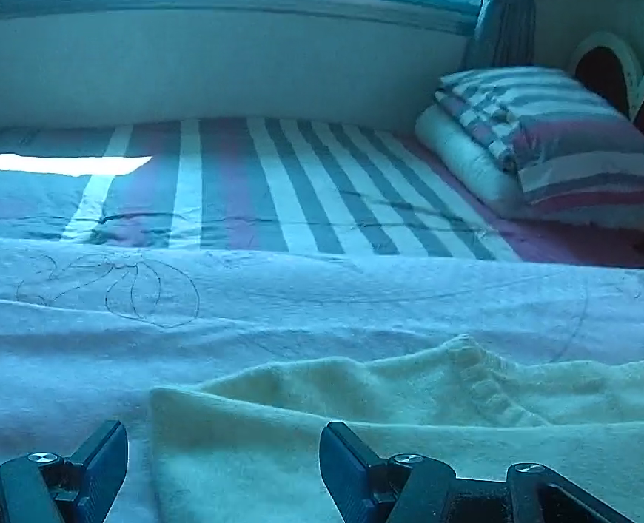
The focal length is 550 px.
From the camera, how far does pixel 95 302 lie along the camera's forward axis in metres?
0.293

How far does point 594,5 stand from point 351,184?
129.9 centimetres

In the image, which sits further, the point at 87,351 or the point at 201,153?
the point at 201,153

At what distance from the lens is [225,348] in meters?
0.270

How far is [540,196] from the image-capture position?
4.006 ft

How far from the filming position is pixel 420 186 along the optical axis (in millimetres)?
1390

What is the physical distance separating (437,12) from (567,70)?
1.804 feet

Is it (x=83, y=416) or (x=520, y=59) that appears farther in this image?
(x=520, y=59)

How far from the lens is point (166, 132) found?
5.113 ft

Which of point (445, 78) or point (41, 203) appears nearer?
point (41, 203)

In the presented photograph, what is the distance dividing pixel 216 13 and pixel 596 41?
1301 millimetres

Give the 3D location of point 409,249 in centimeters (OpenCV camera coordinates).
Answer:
(16.6, -2.3, 104.1)

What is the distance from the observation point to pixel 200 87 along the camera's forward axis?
1661 mm

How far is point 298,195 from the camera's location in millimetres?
1218

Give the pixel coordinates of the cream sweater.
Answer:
(483,455)

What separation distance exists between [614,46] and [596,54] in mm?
88

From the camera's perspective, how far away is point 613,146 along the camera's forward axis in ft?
4.058

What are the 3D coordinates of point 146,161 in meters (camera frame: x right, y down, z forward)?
(-0.429, -0.254, 1.322)
